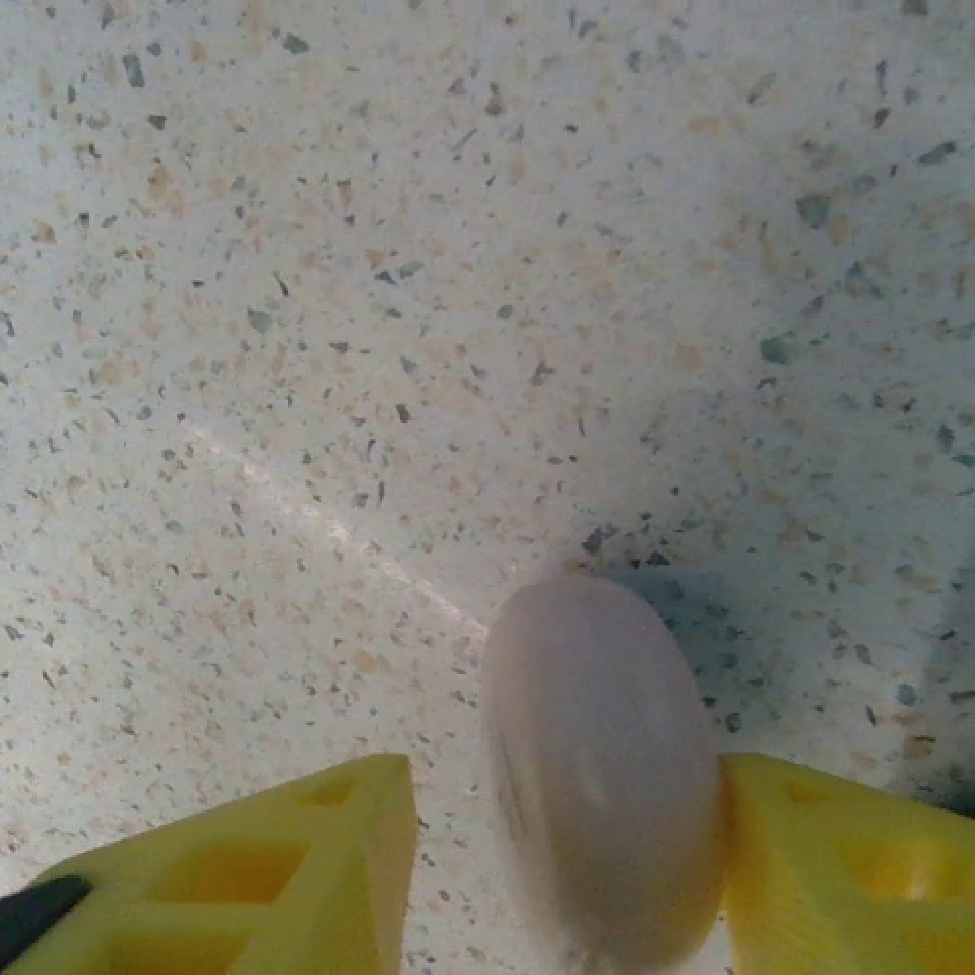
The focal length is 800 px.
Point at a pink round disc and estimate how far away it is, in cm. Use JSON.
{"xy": [598, 791], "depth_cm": 7.7}
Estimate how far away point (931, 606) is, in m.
0.105
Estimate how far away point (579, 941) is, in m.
0.081
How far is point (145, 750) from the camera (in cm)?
16.1
